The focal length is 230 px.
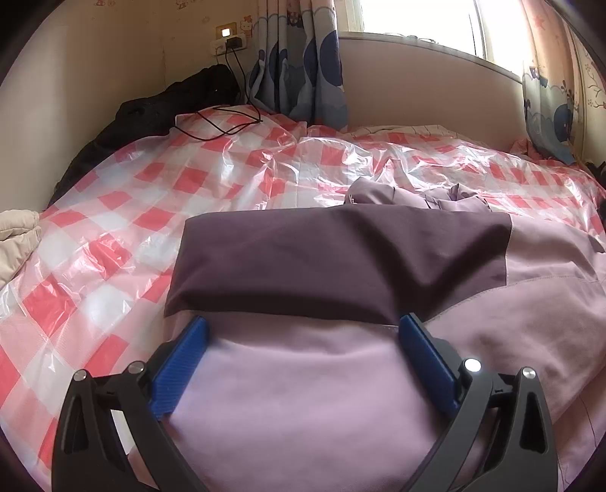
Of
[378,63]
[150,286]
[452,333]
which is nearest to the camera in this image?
[452,333]

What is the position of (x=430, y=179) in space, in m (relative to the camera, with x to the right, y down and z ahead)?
(0.250, -0.145, 0.397)

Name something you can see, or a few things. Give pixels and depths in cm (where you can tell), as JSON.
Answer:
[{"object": "black cable", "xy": [259, 120]}, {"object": "glossy red-and-white checked plastic sheet", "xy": [125, 211], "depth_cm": 29.6}]

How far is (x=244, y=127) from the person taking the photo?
48.9 cm

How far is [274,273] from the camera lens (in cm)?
12.8

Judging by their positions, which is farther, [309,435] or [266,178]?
[266,178]

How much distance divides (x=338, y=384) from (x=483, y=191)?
1.584 feet

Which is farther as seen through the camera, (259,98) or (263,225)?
(259,98)

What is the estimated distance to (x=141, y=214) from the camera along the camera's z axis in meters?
0.311

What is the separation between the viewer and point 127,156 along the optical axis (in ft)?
1.182

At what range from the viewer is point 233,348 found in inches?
4.23

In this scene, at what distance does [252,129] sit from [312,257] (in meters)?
0.498

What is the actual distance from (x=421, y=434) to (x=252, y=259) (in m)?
0.124

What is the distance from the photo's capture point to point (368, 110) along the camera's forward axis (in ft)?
2.292

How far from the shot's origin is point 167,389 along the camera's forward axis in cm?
6.7

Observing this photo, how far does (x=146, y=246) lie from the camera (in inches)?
10.71

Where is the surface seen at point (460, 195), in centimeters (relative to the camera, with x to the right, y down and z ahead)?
(22.1, -8.2, 26.9)
